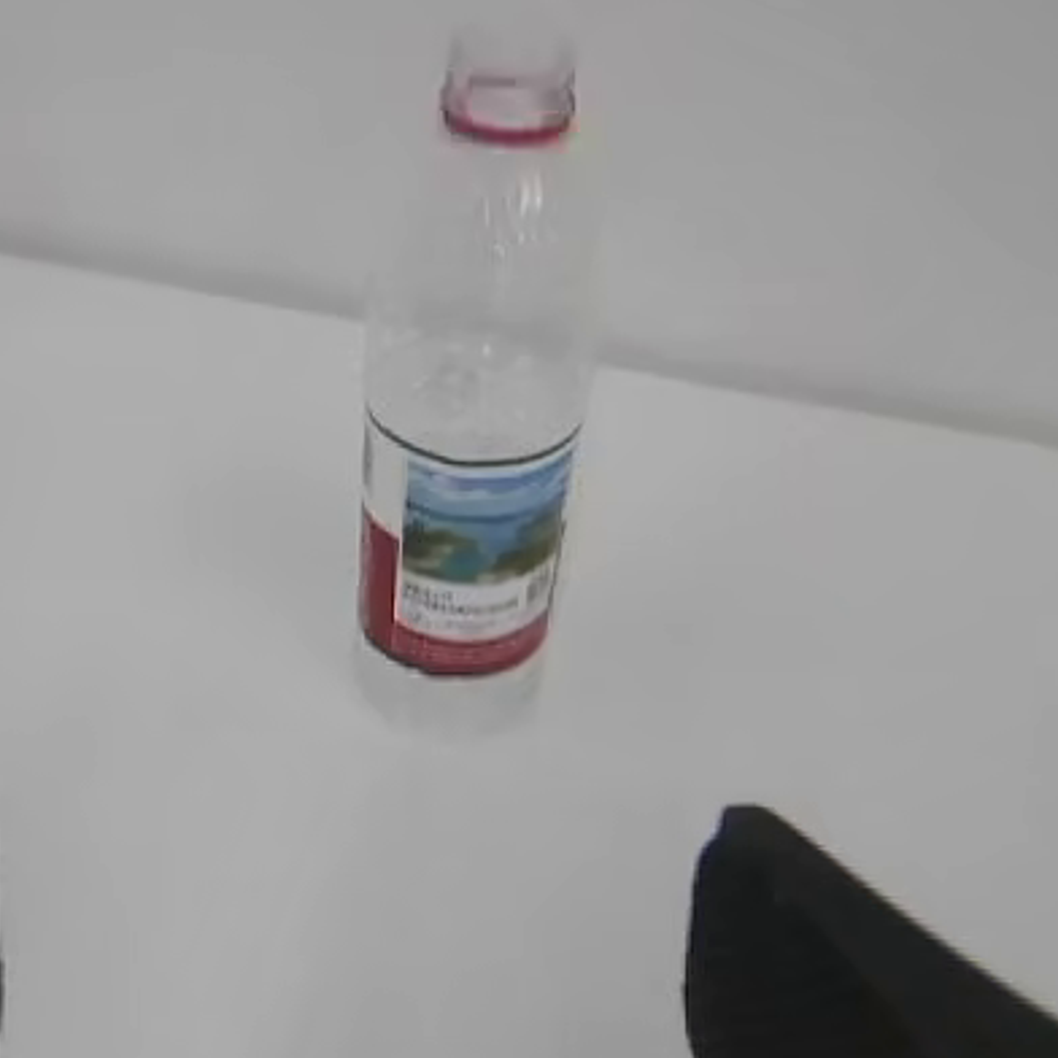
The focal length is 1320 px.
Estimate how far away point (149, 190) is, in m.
0.646
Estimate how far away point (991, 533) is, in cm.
52.4
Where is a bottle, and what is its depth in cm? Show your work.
Position in the image: (484, 290)
Edge pixels: (364, 370), (591, 384)
Size in pixels = √((591 - 364)² + (384 - 370)²) = 227 px
Actual size ≈ 6.2 cm
Distance from the camera = focal length × actual size / size in pixels = 1320 × 6.2 / 227 = 36.1 cm
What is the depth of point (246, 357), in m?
0.593
